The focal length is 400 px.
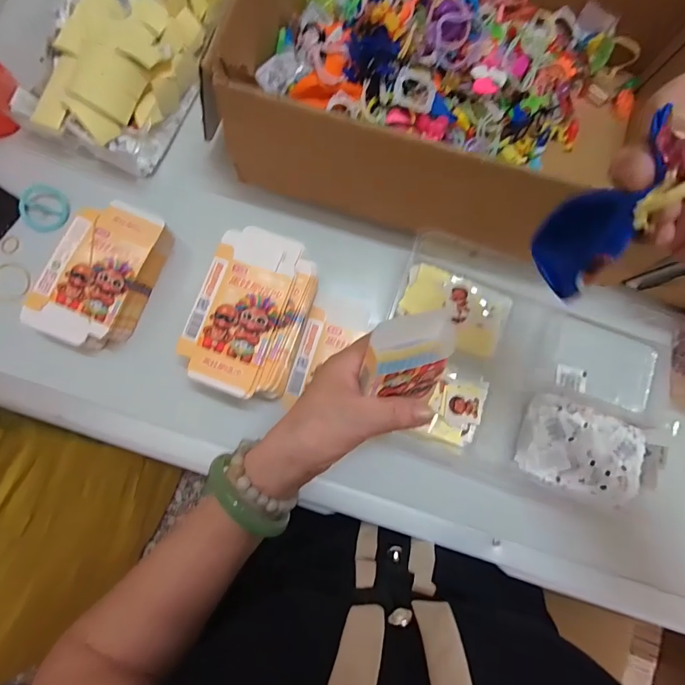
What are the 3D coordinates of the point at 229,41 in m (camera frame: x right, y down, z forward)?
(-0.098, -0.259, 0.332)

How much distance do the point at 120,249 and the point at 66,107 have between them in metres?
0.19

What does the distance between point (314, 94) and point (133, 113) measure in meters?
0.21

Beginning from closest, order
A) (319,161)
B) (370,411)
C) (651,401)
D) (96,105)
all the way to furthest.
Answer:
(370,411) → (319,161) → (96,105) → (651,401)

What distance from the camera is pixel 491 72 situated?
422 millimetres

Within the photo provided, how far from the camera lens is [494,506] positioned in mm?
425

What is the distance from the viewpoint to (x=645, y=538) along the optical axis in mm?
449

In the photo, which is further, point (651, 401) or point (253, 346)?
point (651, 401)

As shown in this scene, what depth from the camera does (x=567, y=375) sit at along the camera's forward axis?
17.92 inches

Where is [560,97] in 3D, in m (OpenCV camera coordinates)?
(0.242, -0.276, 0.460)

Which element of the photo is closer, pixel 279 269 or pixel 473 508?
pixel 279 269

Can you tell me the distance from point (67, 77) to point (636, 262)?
655 mm

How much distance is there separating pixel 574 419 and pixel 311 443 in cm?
30.1

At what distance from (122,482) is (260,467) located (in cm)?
65.9

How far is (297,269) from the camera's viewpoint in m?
0.38

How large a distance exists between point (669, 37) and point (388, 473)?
55.4cm

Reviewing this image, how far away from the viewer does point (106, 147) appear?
1.394ft

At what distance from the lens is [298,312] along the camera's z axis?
15.13 inches

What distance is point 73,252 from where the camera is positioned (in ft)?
1.24

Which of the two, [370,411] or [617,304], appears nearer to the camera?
[370,411]

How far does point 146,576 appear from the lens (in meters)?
0.29

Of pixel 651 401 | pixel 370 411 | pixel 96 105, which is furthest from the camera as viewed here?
pixel 651 401

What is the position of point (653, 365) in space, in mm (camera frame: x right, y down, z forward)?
(335, 23, 463)
